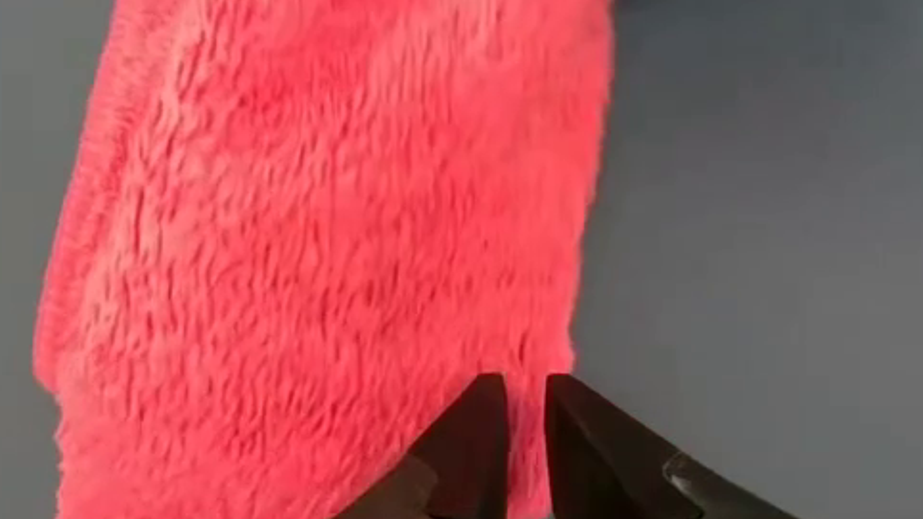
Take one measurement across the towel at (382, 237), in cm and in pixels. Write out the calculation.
Real span ≈ 9.1 cm
Edge pixels: (56, 237), (579, 237)
Apparent span = 579 - 56 = 523 px
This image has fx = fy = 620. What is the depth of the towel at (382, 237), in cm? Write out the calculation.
Depth = focal length · real span / apparent span = 620 · 9.1 / 523 = 10.8 cm
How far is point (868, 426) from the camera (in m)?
0.145
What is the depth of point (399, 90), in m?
0.105
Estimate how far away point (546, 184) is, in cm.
10.9
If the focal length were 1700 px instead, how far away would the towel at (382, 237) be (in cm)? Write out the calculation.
Depth = focal length · real span / apparent span = 1700 · 9.1 / 523 = 29.6 cm
